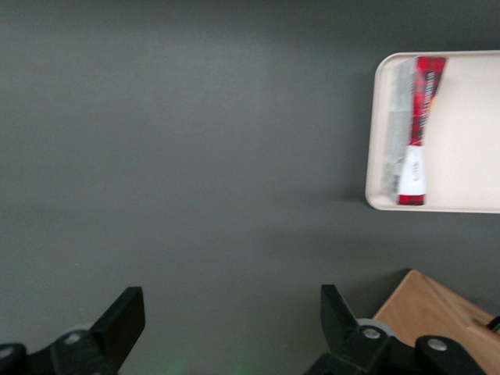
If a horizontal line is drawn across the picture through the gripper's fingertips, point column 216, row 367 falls below it.
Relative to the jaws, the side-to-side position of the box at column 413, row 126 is 24.3 cm right.
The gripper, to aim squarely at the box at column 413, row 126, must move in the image up.
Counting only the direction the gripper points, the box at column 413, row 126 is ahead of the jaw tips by 28.4 cm.
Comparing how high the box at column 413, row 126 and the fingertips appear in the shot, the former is higher.
